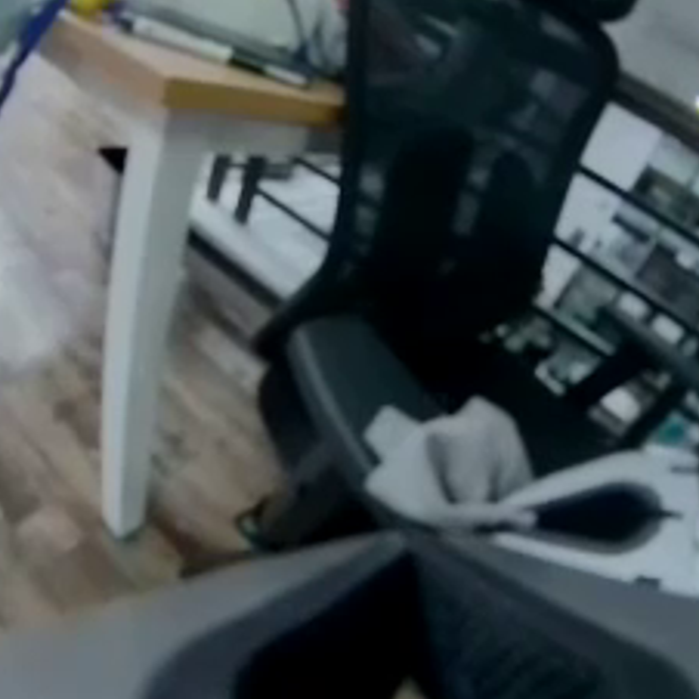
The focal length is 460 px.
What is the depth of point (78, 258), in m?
1.197
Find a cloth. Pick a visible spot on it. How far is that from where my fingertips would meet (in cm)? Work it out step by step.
Where the fingertips would meet: at (434, 521), depth ~ 11.0 cm
Cloth: at (450, 468), depth ~ 24.0 cm
Ahead = object depth - fingertip depth = 24.0 - 11.0 = 13.0 cm
Right of the fingertips ~ 1.7 cm
Down from the fingertips ~ 3.3 cm
Distance = sqrt(ahead**2 + right**2 + down**2) = sqrt(13.0**2 + 1.7**2 + 3.3**2) = 13.5 cm
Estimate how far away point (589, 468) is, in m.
0.232
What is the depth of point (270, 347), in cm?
56.7
